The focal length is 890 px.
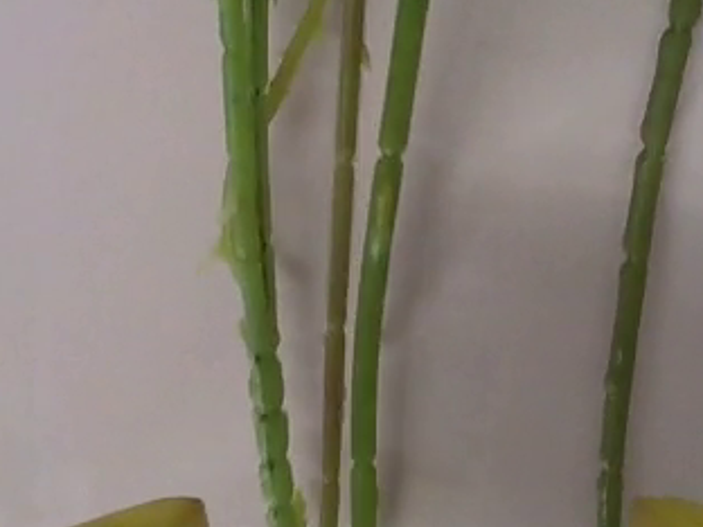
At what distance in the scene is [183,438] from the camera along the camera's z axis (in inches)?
7.21

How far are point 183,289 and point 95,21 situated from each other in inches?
2.17

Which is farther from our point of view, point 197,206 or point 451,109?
point 197,206

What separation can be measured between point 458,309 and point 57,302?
8.8 cm

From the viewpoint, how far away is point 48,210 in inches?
7.37

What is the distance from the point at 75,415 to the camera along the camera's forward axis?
19.4cm

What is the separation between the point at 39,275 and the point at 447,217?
0.092 metres

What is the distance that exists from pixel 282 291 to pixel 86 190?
4.8 centimetres

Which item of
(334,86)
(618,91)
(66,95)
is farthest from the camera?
(66,95)

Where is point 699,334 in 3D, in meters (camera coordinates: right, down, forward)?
(0.055, 0.011, 0.136)

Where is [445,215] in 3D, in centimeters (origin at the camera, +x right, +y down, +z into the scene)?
(1.6, -0.8, 15.0)

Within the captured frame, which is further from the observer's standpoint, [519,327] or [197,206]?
[197,206]

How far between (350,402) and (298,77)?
5.9 cm

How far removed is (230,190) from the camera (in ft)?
0.529

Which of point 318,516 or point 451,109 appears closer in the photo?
point 451,109

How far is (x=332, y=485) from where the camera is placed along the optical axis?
16.9 centimetres

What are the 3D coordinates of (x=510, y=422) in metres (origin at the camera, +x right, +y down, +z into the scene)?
(0.027, 0.027, 0.152)

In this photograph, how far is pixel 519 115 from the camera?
0.142 meters

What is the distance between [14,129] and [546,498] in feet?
0.421

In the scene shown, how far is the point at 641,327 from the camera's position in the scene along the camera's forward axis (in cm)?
14.0

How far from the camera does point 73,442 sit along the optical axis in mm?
196

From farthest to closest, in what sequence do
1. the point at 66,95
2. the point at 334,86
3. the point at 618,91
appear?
the point at 66,95 → the point at 334,86 → the point at 618,91

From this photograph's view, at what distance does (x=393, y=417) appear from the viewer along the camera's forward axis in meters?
0.161
